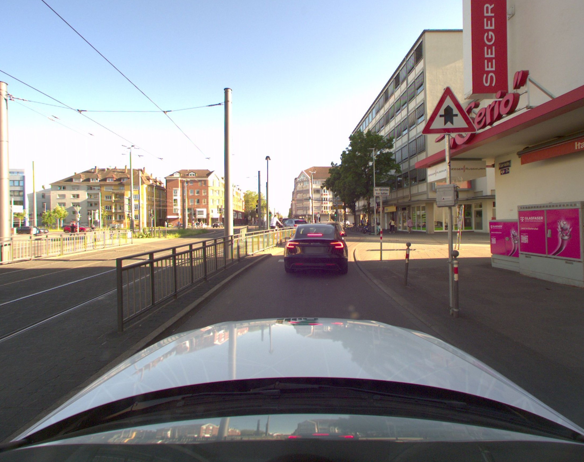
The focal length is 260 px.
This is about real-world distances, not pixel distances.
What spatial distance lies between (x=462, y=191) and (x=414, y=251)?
17535 millimetres

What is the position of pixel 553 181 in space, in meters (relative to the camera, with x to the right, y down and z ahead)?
(6.28, -1.17, 6.13)

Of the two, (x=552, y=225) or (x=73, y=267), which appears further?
(x=73, y=267)

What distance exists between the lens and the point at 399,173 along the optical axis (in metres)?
26.7

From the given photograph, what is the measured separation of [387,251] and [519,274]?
570 cm

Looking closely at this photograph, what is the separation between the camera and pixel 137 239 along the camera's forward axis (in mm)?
21360

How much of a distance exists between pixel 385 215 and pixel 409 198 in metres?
8.57

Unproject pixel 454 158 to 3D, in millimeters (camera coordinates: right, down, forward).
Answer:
(5128, -2251, 8043)

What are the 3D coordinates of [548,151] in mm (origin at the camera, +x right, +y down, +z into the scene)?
(5883, -1787, 5813)

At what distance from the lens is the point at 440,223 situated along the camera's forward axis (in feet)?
87.6

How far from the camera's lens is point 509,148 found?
22.7 feet

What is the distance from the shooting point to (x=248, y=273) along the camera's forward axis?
7.58 metres

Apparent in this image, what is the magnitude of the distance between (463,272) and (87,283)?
9511 millimetres

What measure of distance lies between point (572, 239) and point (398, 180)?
93.5ft

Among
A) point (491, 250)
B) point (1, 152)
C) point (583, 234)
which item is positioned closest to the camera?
point (583, 234)

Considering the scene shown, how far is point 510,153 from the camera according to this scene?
7218mm

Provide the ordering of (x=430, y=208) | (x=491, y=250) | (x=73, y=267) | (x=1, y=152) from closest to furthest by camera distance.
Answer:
(x=491, y=250)
(x=73, y=267)
(x=1, y=152)
(x=430, y=208)

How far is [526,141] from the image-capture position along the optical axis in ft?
20.8

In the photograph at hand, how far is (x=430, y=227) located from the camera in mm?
25077

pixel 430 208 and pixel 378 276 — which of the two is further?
pixel 430 208

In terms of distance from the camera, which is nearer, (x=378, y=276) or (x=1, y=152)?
(x=378, y=276)

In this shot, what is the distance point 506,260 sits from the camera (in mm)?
7211

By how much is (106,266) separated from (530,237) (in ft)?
39.5
